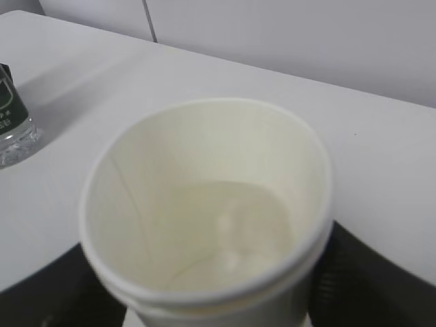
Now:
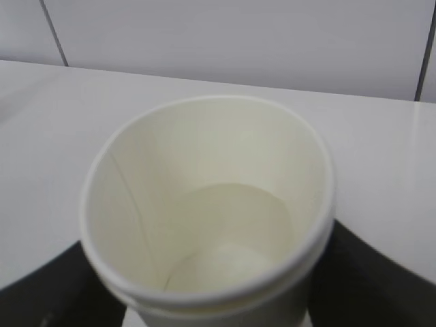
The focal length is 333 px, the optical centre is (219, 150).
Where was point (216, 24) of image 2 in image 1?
[327, 18]
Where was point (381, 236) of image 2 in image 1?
out of view
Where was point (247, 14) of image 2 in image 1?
[367, 11]
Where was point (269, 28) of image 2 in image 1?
[392, 30]
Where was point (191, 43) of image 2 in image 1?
[292, 35]
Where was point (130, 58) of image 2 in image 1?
[222, 42]
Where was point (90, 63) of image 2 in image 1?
[180, 42]
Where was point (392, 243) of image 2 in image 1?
out of view
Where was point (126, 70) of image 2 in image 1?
[216, 53]
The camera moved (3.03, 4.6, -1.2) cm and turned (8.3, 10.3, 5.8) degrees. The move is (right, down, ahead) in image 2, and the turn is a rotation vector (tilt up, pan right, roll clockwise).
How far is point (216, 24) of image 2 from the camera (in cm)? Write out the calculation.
Match in image 1: (327, 18)
Lens distortion: small
Corrected for the turn = (327, 18) rotated by (-8.3, -10.3, -5.8) degrees = (250, 68)
Parallax in y = 68 - 24 = 44 px
Pixels from centre = 68 - 150 = -82 px
Depth = (focal length * move down - pixels from centre * move ahead) / parallax = (333 * 4.6 - (-82) * (-1.2)) / 44 = (1531.8 - 98.4) / 44 = 1433.4 / 44 = 32.6 cm
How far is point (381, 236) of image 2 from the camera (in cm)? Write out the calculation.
Match in image 1: out of view, so can't triangulate
Depth by eye: about 17.2 cm
